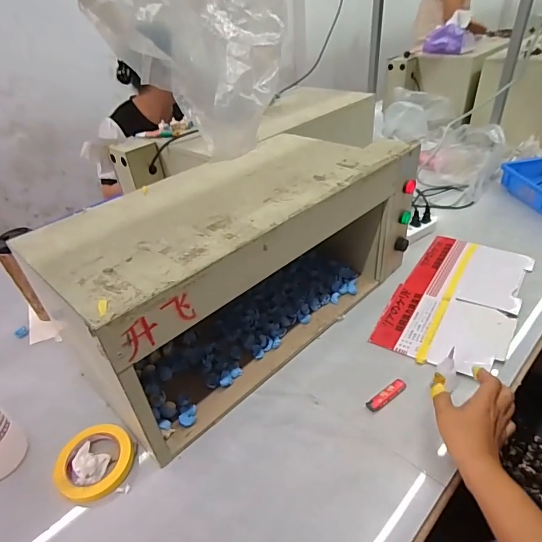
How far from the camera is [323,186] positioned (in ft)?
2.083

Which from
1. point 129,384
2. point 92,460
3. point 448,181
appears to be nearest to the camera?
point 129,384

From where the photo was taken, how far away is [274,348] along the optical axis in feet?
2.317

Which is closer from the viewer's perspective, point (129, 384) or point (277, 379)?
point (129, 384)

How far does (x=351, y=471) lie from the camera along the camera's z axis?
20.83 inches

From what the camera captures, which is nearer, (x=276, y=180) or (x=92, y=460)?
(x=92, y=460)

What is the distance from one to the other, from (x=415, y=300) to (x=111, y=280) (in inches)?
23.21

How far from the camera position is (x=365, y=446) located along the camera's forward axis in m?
0.555

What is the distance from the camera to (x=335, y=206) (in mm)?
626

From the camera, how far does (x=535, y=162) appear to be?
44.93 inches

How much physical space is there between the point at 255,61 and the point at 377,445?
0.526 meters

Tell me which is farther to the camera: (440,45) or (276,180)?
(440,45)

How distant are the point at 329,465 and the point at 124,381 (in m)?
0.312

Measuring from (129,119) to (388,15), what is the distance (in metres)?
1.925

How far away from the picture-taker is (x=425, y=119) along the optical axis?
1331 millimetres

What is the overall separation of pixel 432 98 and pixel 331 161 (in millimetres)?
827

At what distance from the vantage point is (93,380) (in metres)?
0.713

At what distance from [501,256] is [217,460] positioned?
756mm

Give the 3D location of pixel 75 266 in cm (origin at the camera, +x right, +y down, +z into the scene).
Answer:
(-24.8, -0.4, 49.6)

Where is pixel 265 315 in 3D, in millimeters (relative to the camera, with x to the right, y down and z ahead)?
(-12, 92, 776)

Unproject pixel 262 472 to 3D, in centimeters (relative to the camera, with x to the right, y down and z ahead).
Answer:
(-1.3, 29.1, 53.9)

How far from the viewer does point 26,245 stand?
557 mm

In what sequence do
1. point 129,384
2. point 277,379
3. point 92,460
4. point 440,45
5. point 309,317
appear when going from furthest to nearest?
1. point 440,45
2. point 309,317
3. point 277,379
4. point 92,460
5. point 129,384
